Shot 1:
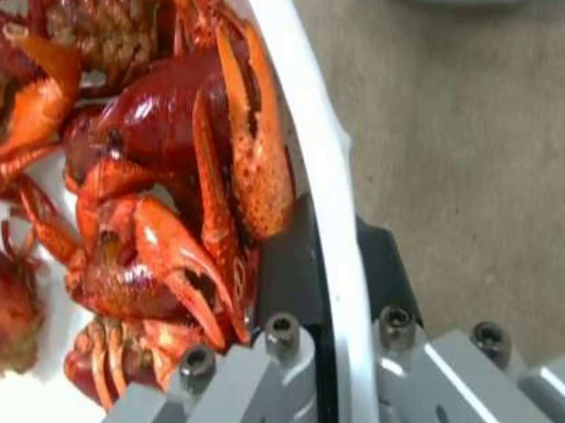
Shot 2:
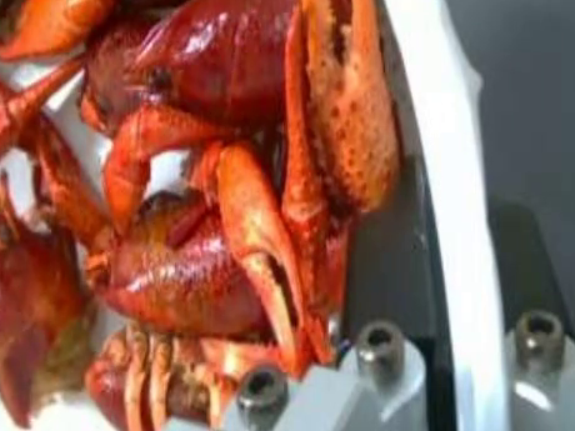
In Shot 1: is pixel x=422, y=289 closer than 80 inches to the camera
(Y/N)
Y

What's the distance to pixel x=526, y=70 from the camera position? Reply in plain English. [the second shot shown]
The distance between the camera and pixel x=526, y=70 comes out to 11.9 inches.

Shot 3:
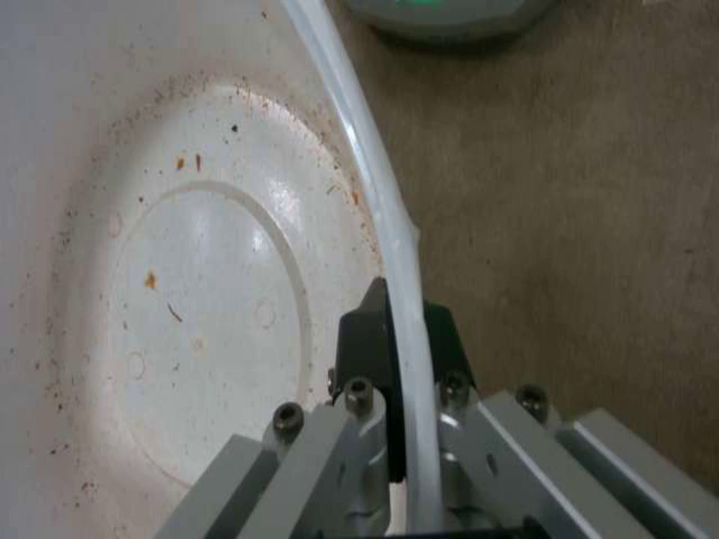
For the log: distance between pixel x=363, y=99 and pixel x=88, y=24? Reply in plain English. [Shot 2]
Pixel x=88, y=24 lies at a distance from pixel x=363, y=99 of about 3.6 inches.

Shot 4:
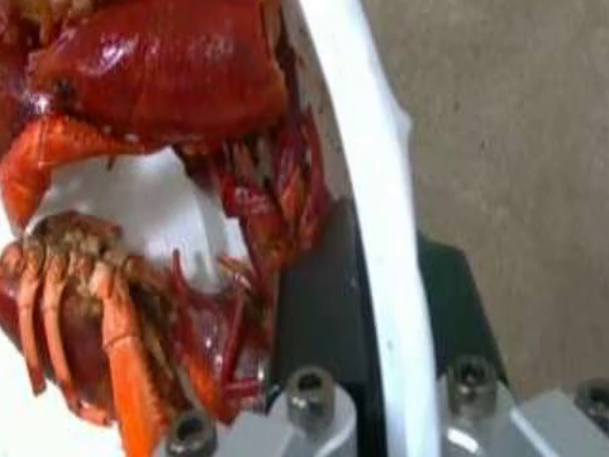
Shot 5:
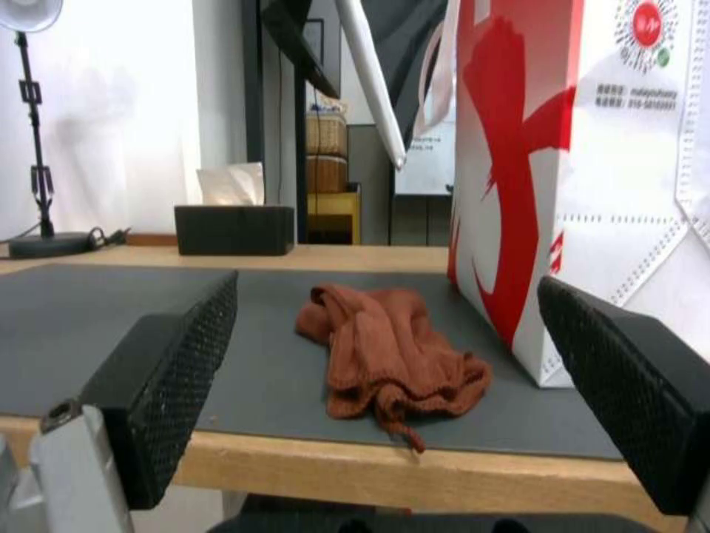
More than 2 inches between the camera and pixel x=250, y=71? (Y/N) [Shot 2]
Y

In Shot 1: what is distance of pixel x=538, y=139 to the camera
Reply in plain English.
The distance from the camera to pixel x=538, y=139 is 29.3 inches.

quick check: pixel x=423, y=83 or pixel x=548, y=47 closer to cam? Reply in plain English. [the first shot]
Of pixel x=423, y=83 and pixel x=548, y=47, the shallower in depth is pixel x=548, y=47.

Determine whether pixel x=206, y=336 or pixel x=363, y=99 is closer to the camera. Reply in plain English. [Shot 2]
Of pixel x=206, y=336 and pixel x=363, y=99, the one in front from the camera's view is pixel x=363, y=99.

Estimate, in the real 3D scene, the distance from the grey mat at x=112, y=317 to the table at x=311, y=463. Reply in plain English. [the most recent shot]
The straight-line distance between the grey mat at x=112, y=317 and the table at x=311, y=463 is 13.6 inches.

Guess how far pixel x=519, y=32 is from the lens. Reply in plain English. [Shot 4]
Measured from the camera, pixel x=519, y=32 is 27.5 inches away.

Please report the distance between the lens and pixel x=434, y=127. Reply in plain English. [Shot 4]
Along the camera's viewing axis, pixel x=434, y=127 is 29.2 inches out.

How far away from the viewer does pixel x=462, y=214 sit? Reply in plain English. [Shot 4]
From where the picture was taken, pixel x=462, y=214 is about 29.0 inches away.

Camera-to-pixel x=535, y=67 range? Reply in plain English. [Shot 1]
As far as I can tell, pixel x=535, y=67 is 29.0 inches from the camera.

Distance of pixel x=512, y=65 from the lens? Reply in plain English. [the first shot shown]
The estimated depth of pixel x=512, y=65 from the camera is 29.8 inches.

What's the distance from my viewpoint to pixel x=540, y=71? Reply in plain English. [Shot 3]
Pixel x=540, y=71 appears at a camera distance of 26.1 inches.

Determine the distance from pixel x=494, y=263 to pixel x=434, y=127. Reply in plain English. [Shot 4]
Straight-line distance, pixel x=494, y=263 to pixel x=434, y=127: 5.5 inches.

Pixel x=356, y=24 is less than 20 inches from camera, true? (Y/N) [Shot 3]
N

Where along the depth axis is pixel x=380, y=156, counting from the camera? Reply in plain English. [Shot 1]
The depth of pixel x=380, y=156 is 34.8 inches.

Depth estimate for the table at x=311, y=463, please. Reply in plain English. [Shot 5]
In camera coordinates, the table at x=311, y=463 has a depth of 9.0 inches.

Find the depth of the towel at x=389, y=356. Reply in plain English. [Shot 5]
Seen from the camera, the towel at x=389, y=356 lies at a depth of 10.2 inches.

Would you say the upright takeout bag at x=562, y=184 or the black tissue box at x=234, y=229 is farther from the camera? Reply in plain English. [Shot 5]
Of the upright takeout bag at x=562, y=184 and the black tissue box at x=234, y=229, the more distant from the viewpoint is the black tissue box.

